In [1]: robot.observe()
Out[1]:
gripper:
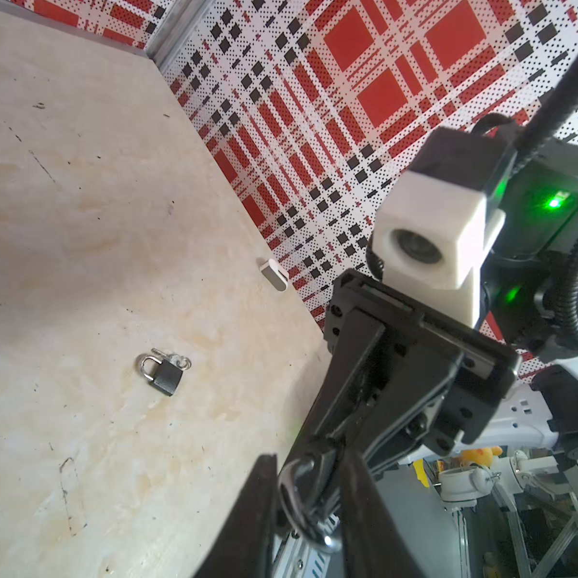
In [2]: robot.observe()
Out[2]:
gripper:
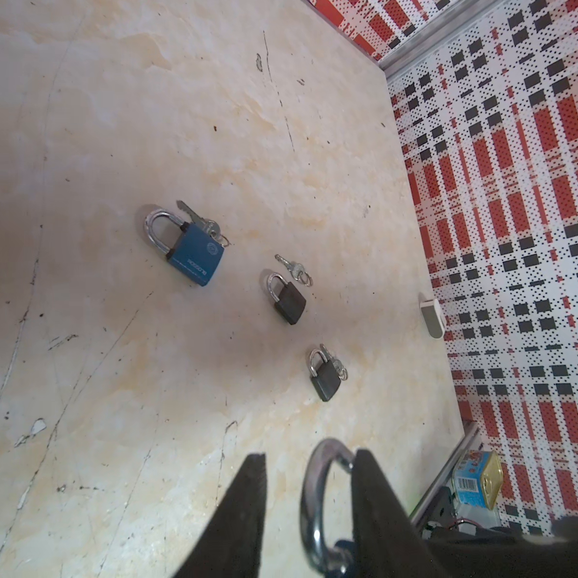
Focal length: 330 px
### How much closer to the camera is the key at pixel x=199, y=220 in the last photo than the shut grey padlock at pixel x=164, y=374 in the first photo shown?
100 millimeters.

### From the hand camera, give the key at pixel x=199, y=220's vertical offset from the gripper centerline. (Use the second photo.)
Up 8 millimeters.

